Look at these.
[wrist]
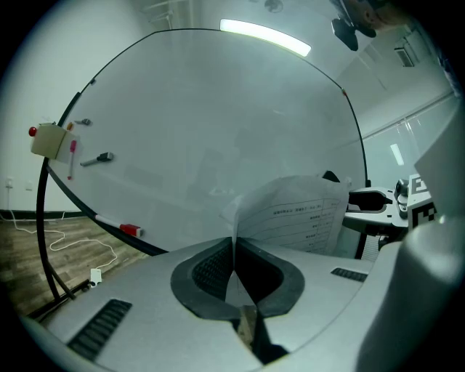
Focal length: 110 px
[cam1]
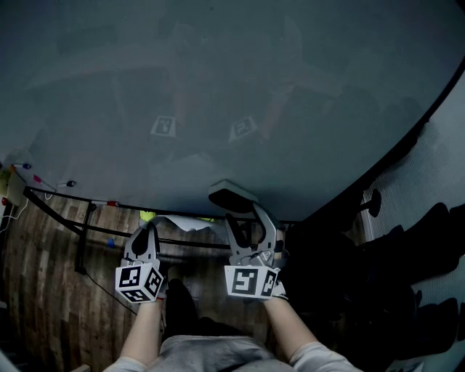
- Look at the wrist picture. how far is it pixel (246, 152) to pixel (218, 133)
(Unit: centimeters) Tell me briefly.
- Pixel (246, 152) and pixel (218, 133) are 6.0 centimetres apart.
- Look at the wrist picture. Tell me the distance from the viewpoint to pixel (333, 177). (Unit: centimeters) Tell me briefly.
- Measured from the camera, pixel (333, 177) is 17.7 centimetres away.
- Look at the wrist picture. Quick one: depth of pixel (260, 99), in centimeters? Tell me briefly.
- Pixel (260, 99) lies at roughly 20.8 centimetres from the camera.
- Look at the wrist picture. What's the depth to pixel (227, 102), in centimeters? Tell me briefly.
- The camera depth at pixel (227, 102) is 19.4 centimetres.
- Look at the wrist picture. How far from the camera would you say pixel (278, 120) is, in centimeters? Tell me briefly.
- In camera coordinates, pixel (278, 120) has a depth of 20.7 centimetres.
